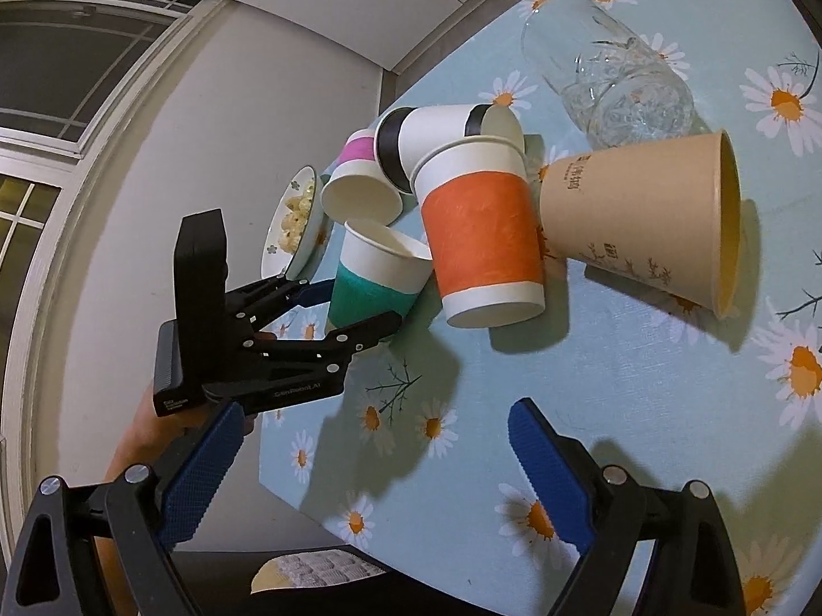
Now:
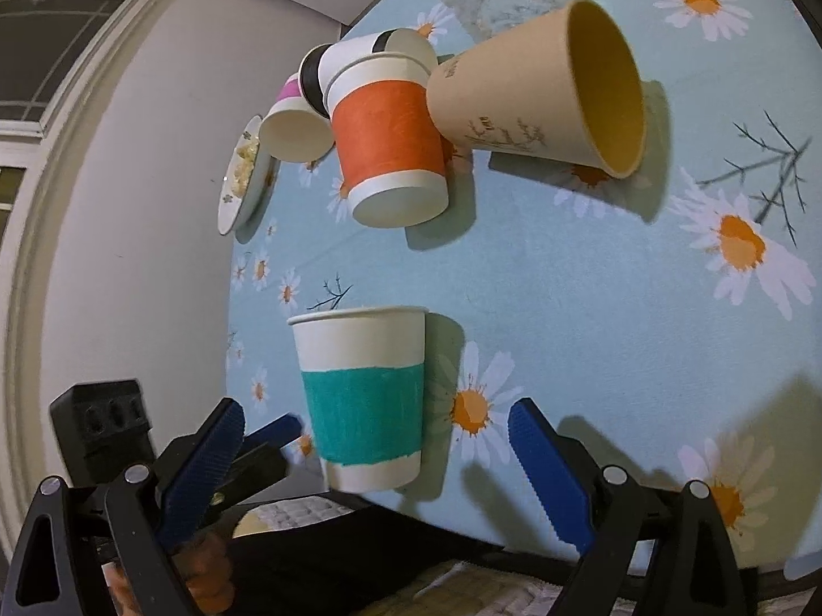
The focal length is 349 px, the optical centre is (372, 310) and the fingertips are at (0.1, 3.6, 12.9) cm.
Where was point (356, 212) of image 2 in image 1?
[452, 319]
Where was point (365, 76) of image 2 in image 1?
[467, 163]
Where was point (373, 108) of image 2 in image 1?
[477, 204]
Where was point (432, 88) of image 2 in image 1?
[548, 194]
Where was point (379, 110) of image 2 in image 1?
[483, 207]
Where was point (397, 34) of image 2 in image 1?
[492, 112]
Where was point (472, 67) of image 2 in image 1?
[600, 183]
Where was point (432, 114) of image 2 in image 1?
[545, 223]
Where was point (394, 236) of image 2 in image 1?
[477, 333]
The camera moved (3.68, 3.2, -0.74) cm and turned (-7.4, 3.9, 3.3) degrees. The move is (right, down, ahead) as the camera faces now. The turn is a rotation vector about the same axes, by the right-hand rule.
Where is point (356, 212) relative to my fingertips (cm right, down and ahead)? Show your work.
Match in image 1: (452, 319)
Lens distortion: small
Without the rotation = (452, 319) rotated by (7.4, -3.9, -3.3) degrees = (427, 270)
Parallax in x = 427 - 356 = 71 px
Pixels from centre = 427 - 372 = 55 px
Depth = (focal length · move right - pixels from centre · move ahead) / parallax = (349 · 3.68 - 55 · (-0.74)) / 71 = (1284.32 - (-40.7)) / 71 = 1325.02 / 71 = 18.7 cm
Right of the camera ≈ -0.9 cm
Down from the camera ≈ -5.4 cm
From the fingertips = (right, down, depth) - fingertips = (-0.9, -5.4, 18.7) - (0.1, 3.6, 12.9) = (-1.0, -9.0, 5.8) cm
Between the fingers? no
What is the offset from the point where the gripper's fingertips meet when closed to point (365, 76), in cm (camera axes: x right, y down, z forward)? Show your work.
Match in image 1: (467, 163)
Lens distortion: too large to triangulate
Estimated depth ≈ 16.4 cm
Right of the camera ≈ -0.4 cm
Down from the camera ≈ -13.2 cm
From the fingertips = (right, down, depth) - fingertips = (-0.4, -13.2, 16.4) - (0.1, 3.6, 12.9) = (-0.5, -16.8, 3.5) cm
Between the fingers? no
